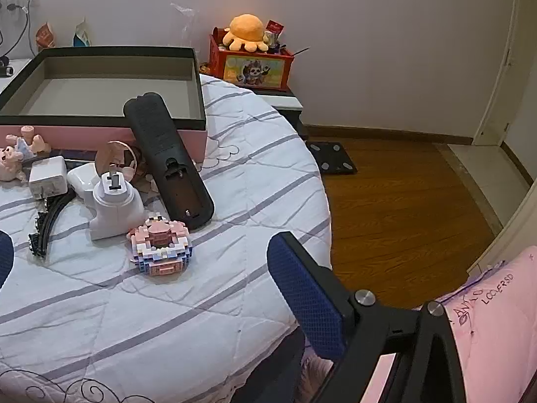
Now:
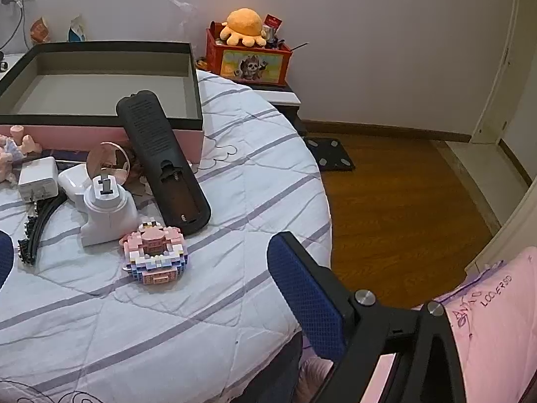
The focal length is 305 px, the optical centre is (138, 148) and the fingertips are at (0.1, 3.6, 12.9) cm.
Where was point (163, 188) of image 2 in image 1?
[168, 185]
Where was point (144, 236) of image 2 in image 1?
[151, 229]
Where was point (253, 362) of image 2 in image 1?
[255, 351]
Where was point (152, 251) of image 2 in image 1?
[158, 243]
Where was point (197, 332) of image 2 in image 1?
[201, 321]
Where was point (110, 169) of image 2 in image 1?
[118, 167]
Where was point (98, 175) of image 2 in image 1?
[107, 171]
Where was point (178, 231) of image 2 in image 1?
[183, 224]
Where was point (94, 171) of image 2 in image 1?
[103, 169]
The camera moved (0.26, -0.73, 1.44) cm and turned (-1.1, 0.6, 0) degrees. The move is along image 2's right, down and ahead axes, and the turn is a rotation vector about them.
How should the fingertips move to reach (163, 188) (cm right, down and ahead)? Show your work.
In image 1: (168, 185)
Lens distortion: small
Without the rotation = (168, 185) rotated by (1.1, -0.6, 0) degrees = (165, 179)
Parallax in y = 179 - 188 = -9 px, too small to triangulate
Depth by eye ≈ 28.4 cm
Right of the camera = (x - centre x) × depth / focal length = (163 - 138) × 28.4 / 305 = 2.3 cm
Down from the camera = (y - centre y) × depth / focal length = (188 - 148) × 28.4 / 305 = 3.7 cm
Offset = (right, down, depth) - fingertips = (2.3, 3.7, 28.4) - (0.1, 3.6, 12.9) = (2.2, 0.1, 15.5) cm
Between the fingers? no
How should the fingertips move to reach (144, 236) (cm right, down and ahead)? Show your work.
In image 1: (151, 229)
Lens distortion: small
Without the rotation = (151, 229) rotated by (1.1, -0.6, 0) degrees = (148, 223)
Parallax in y = 223 - 236 = -13 px
Pixels from centre = 223 - 148 = 75 px
Depth = (focal length × move down - pixels from centre × move ahead) / parallax = (305 × (-0.73) - 75 × 1.44) / (-13) = (-222.65 - 108) / (-13) = -330.65 / (-13) = 25.4 cm
Right of the camera = (x - centre x) × depth / focal length = (144 - 138) × 25.4 / 305 = 0.5 cm
Down from the camera = (y - centre y) × depth / focal length = (236 - 148) × 25.4 / 305 = 7.3 cm
Offset = (right, down, depth) - fingertips = (0.5, 7.3, 25.4) - (0.1, 3.6, 12.9) = (0.4, 3.7, 12.5) cm
Between the fingers? no
